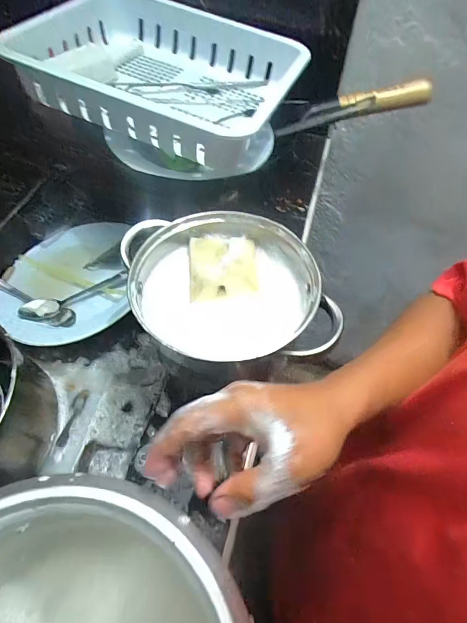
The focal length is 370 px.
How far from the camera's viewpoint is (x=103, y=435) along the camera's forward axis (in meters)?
0.481

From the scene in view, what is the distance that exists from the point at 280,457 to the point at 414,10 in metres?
0.736

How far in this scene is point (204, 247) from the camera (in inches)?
17.20

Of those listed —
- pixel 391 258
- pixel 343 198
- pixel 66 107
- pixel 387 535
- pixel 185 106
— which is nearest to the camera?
pixel 387 535

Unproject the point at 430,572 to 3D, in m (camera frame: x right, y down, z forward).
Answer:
(0.118, 0.156, 0.224)

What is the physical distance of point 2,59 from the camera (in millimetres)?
520

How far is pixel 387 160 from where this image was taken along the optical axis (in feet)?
2.574

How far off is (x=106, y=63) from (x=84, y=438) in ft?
2.037

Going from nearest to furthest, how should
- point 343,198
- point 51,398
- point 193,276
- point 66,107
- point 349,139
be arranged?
point 193,276
point 51,398
point 66,107
point 349,139
point 343,198

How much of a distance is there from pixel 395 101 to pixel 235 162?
0.279 metres

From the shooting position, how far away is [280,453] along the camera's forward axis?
22.1 cm

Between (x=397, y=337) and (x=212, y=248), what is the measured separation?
0.724 ft

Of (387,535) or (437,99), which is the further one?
(437,99)

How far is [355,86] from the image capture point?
0.700 meters

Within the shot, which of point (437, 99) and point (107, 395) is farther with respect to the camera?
point (437, 99)

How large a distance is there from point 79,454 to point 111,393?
0.277 ft

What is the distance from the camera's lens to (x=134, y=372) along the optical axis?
53.0 centimetres

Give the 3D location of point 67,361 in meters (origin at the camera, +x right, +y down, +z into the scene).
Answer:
(-0.241, 0.072, 0.543)

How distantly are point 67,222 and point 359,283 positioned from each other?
2.414ft

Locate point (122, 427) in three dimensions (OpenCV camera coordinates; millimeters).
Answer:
(-144, 151, 486)

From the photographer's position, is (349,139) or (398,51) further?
(349,139)

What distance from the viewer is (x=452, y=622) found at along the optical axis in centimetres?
19.9

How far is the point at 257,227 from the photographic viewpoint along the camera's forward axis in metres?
0.442
